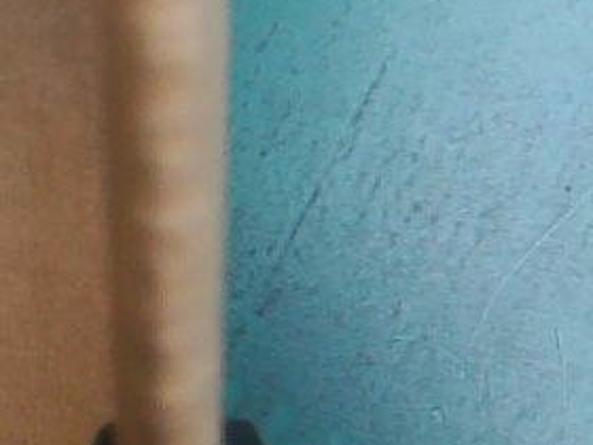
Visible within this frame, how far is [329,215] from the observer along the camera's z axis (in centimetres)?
39.3

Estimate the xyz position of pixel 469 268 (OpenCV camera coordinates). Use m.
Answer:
(0.061, 0.016, 0.383)

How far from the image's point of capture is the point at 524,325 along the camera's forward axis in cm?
37.6

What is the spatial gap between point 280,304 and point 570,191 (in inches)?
4.31

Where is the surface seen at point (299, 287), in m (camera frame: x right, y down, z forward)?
(0.001, 0.024, 0.388)

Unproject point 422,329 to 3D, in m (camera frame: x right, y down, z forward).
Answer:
(0.044, 0.038, 0.379)

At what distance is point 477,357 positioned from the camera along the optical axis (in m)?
0.375

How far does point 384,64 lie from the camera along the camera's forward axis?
0.405 meters

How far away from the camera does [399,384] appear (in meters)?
0.375

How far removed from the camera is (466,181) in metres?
0.391

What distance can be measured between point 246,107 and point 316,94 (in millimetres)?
27

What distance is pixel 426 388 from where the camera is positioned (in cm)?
37.4

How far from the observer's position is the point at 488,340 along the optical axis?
37.6 cm

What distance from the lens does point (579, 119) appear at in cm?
39.2

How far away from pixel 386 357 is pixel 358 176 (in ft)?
0.222

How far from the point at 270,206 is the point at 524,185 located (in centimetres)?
9.1

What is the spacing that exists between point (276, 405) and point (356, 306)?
46 millimetres
